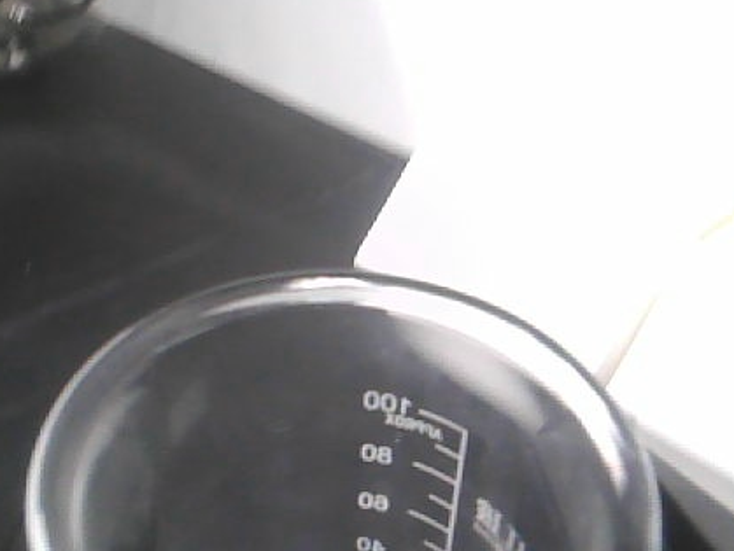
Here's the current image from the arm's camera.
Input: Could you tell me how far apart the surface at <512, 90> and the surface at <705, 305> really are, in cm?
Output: It comes to 26.7 cm.
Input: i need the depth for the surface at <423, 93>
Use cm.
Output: The camera is 71.8 cm from the surface at <423, 93>.
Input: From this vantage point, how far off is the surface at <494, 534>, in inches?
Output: It's roughly 4.3 in from the lens.
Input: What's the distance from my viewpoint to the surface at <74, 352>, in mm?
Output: Roughly 508 mm from the viewpoint.
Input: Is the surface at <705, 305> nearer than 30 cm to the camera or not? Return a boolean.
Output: false
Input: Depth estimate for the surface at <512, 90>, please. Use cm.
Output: Somewhere near 65.6 cm.
